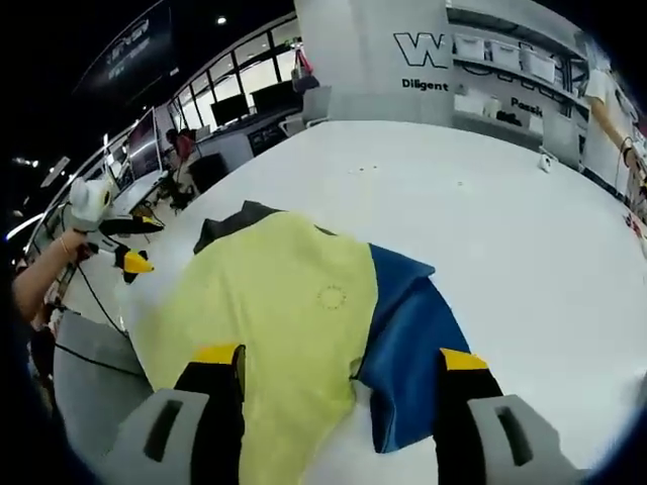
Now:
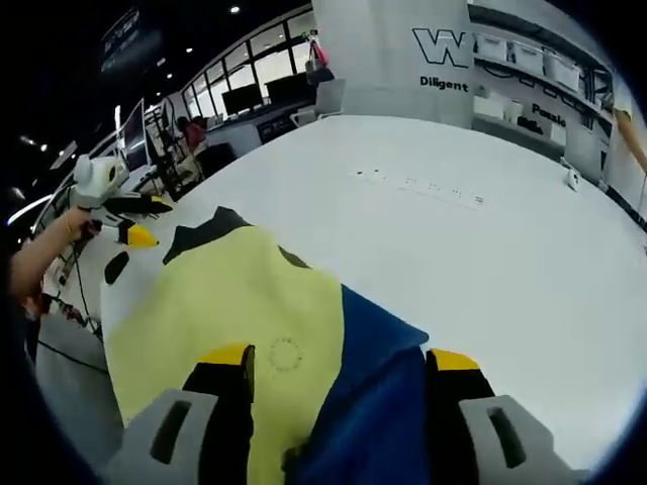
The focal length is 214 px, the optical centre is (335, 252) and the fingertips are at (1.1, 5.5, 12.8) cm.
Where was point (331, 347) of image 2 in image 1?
[367, 284]
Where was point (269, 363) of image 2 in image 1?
[319, 306]
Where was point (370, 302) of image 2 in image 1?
[390, 251]
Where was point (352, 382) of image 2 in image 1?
[388, 303]
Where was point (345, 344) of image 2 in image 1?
[378, 280]
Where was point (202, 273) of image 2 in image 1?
[242, 251]
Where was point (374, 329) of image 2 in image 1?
[397, 267]
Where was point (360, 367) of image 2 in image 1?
[392, 293]
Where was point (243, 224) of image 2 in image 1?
[274, 211]
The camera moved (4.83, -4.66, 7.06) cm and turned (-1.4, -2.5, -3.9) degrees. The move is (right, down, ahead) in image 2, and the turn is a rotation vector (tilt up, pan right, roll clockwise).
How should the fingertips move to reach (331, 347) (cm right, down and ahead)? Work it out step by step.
Match in image 1: (367, 284)
Lens distortion: too large to triangulate
Depth by eye ~ 16.8 cm
Right of the camera ~ -0.4 cm
Down from the camera ~ 8.0 cm
Offset = (right, down, depth) - fingertips = (-0.4, 8.0, 16.8) - (1.1, 5.5, 12.8) = (-1.5, 2.5, 4.0) cm
Would the fingertips close on that exact spot? no
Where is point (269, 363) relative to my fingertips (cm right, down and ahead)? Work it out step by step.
Match in image 1: (319, 306)
Lens distortion: too large to triangulate
Depth by eye ~ 16.8 cm
Right of the camera ~ -6.0 cm
Down from the camera ~ 10.0 cm
Offset = (right, down, depth) - fingertips = (-6.0, 10.0, 16.8) - (1.1, 5.5, 12.8) = (-7.1, 4.5, 4.0) cm
Would the fingertips close on that exact spot? no
